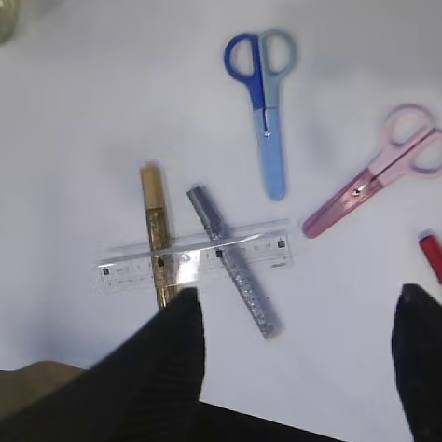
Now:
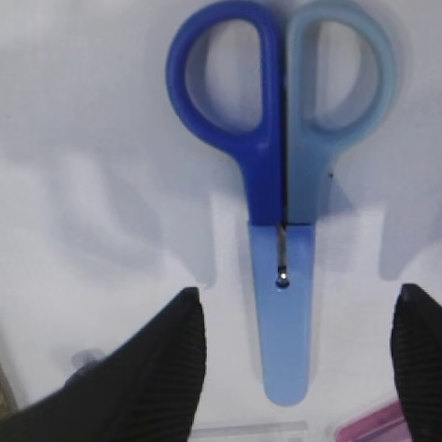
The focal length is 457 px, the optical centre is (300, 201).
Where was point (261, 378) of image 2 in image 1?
[266, 193]
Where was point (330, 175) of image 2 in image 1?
[281, 92]
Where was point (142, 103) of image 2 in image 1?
[217, 73]
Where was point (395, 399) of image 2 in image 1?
[326, 201]
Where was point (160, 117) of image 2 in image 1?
[223, 77]
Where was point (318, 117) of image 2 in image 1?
[272, 69]
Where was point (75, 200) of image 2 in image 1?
[196, 113]
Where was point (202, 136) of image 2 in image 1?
[235, 78]
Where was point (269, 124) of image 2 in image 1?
[255, 71]
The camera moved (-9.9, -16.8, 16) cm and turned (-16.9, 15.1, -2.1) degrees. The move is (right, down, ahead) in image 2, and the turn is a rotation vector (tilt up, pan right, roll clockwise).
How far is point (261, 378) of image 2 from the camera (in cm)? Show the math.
Match in image 1: (266, 193)
Lens distortion: small
Corrected for the turn = (266, 193) rotated by (16.9, -15.1, 2.1) degrees = (136, 44)
Parallax in y = 44 - 378 = -334 px
Pixels from centre = 44 - 201 = -157 px
Depth = (focal length * move down - pixels from centre * move ahead) / parallax = (457 * (-16.8) - (-157) * 16) / (-334) = (-7677.6 - (-2512)) / (-334) = -5165.6 / (-334) = 15.5 cm
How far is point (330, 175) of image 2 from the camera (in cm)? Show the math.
Match in image 1: (281, 92)
Lens distortion: small
Corrected for the turn = (281, 92) rotated by (16.9, -15.1, 2.1) degrees = (152, -80)
Parallax in y = -80 - 175 = -255 px
Pixels from centre = -80 - 201 = -281 px
Depth = (focal length * move down - pixels from centre * move ahead) / parallax = (457 * (-16.8) - (-281) * 16) / (-255) = (-7677.6 - (-4496)) / (-255) = -3181.6 / (-255) = 12.5 cm
